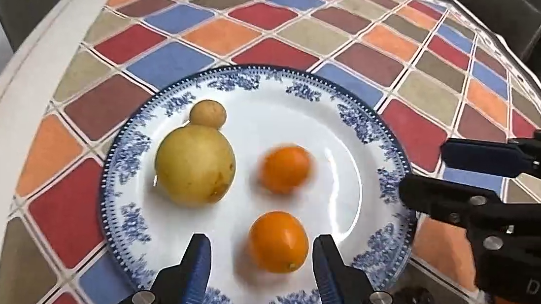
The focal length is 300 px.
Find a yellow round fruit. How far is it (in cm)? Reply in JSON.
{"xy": [195, 158], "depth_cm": 16.0}
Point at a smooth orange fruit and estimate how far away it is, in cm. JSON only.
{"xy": [277, 236], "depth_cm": 15.1}
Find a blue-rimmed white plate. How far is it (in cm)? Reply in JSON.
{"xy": [351, 201], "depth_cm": 19.9}
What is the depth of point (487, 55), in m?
0.390
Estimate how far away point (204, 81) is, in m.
0.246
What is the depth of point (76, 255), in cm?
16.3
